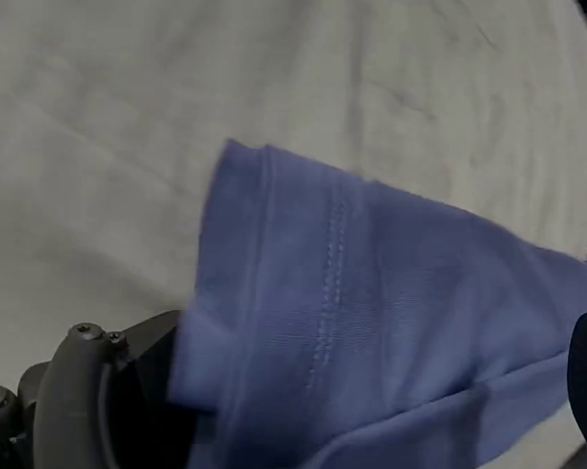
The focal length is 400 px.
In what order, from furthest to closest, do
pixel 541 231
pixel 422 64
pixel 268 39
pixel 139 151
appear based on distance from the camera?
pixel 541 231 > pixel 422 64 > pixel 268 39 > pixel 139 151

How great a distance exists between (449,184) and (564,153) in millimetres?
323

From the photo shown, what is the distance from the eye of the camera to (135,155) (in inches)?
4.34

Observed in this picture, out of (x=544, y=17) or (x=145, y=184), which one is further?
(x=544, y=17)

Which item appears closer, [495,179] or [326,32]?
[326,32]

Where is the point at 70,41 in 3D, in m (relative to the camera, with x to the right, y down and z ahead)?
(-0.067, -0.048, 0.095)

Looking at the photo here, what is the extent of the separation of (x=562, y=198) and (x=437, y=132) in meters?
0.28

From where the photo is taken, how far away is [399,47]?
0.20m

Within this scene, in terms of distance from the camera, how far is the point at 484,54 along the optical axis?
10.87 inches

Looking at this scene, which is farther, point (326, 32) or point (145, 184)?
point (326, 32)

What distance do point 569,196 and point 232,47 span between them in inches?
17.85

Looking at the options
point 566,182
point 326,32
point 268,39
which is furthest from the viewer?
point 566,182

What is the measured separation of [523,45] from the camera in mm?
364

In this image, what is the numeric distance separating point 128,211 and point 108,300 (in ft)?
0.08

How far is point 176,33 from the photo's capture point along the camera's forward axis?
0.389 ft

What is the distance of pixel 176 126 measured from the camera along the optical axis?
11.7 cm

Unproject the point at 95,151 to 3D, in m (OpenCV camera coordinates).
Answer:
(-0.056, -0.019, 0.102)

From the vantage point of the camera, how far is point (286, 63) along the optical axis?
148mm

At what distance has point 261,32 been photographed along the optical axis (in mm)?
140

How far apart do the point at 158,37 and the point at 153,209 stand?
54mm

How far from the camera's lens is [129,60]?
108 millimetres

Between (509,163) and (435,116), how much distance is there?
0.11 m

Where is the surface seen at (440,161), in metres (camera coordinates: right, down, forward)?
(0.084, -0.041, 0.214)
